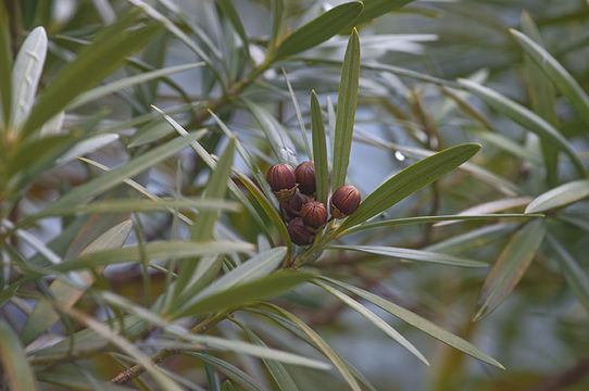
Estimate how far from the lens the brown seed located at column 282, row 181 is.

331 millimeters

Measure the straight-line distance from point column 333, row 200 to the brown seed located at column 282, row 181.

20 millimeters

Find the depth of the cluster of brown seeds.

342 millimeters

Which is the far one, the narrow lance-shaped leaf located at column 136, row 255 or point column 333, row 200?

point column 333, row 200

